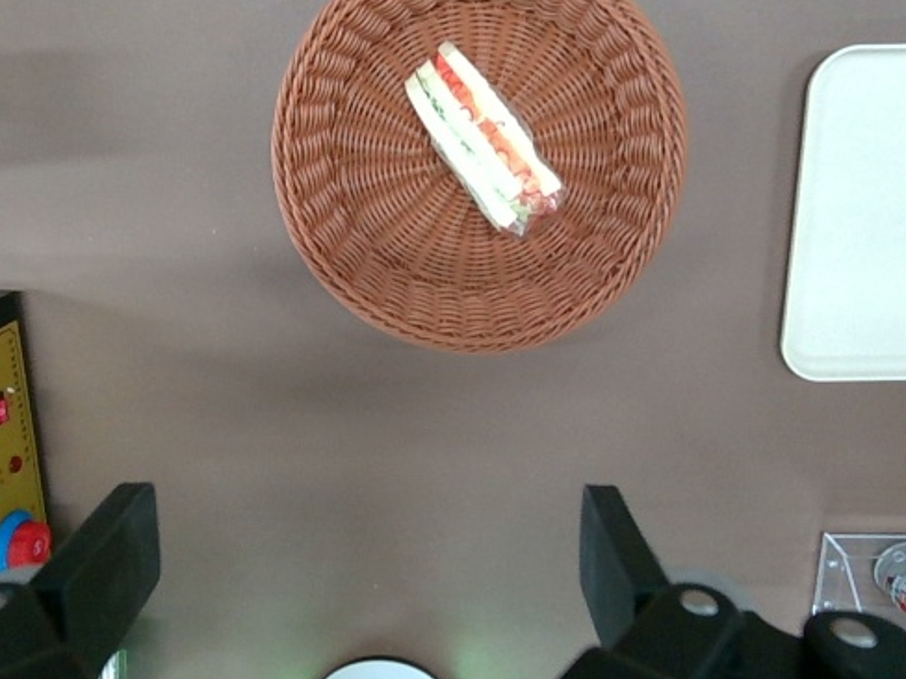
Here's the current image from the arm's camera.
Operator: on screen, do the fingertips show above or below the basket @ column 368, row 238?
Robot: below
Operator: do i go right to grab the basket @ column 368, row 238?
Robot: no
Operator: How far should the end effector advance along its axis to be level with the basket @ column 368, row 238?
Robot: 415 mm
